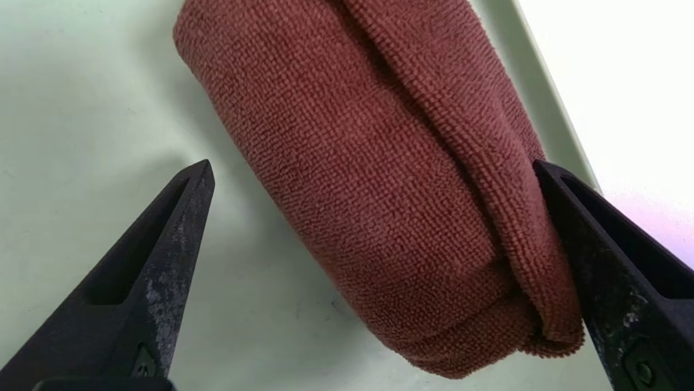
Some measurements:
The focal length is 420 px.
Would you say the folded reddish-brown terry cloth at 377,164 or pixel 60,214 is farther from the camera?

pixel 60,214

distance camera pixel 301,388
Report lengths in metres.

About 0.146 metres.

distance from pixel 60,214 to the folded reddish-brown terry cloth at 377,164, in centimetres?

approx 10.6 centimetres

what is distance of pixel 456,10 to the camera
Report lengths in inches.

Maybe 4.2 inches.

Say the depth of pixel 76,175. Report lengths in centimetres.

Depth: 13.5 centimetres.

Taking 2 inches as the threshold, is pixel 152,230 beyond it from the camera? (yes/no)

yes

